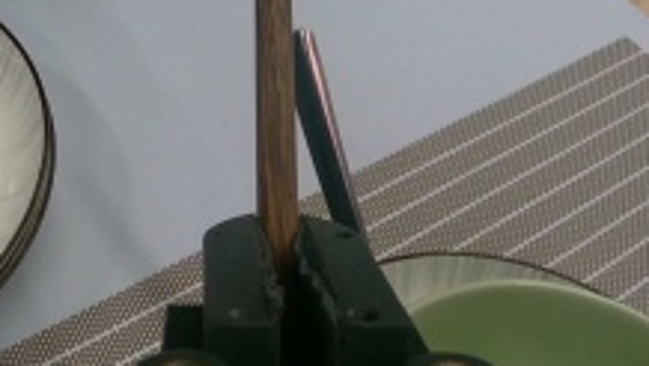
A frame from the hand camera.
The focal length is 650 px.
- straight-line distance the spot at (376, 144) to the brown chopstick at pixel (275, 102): 19.8 cm
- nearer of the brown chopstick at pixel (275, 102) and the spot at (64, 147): The brown chopstick at pixel (275, 102)
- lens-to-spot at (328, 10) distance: 34.1 cm
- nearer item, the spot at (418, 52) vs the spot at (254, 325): The spot at (254, 325)
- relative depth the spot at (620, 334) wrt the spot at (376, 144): -11.1 cm
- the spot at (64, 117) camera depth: 26.9 cm
